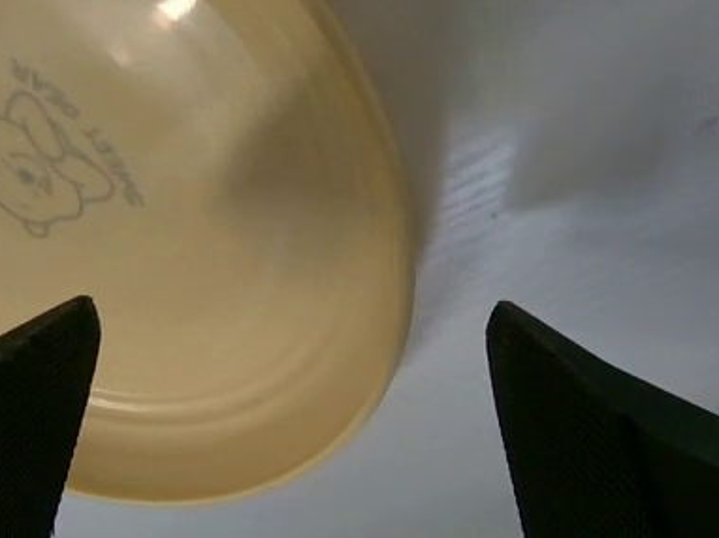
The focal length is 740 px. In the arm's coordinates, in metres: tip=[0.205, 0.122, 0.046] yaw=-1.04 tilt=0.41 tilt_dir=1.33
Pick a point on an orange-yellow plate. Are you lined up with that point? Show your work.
Orange-yellow plate: at (15, 70)
Where the gripper would land: (330, 240)
Error right in the image ≈ -0.078 m
Error up in the image ≈ 0.031 m
Image right, in the arm's axes = (cos(yaw), sin(yaw)) = (cos(-1.04), sin(-1.04)) = (0.506, -0.862)
Image up, in the arm's axes = (-sin(yaw), cos(yaw)) = (0.862, 0.506)
Move = error right × image right + error up × image up = -0.078 × (0.506, -0.862) + 0.031 × (0.862, 0.506) = (-0.013, 0.083) m
New position = tip + move = (0.205, 0.122) + (-0.013, 0.083) = (0.192, 0.205) m
Distance to move = √((-0.013)² + 0.083²) = 0.084 m
Lined up (within 0.02 m)? 0.084 ≥ 0.02, so no
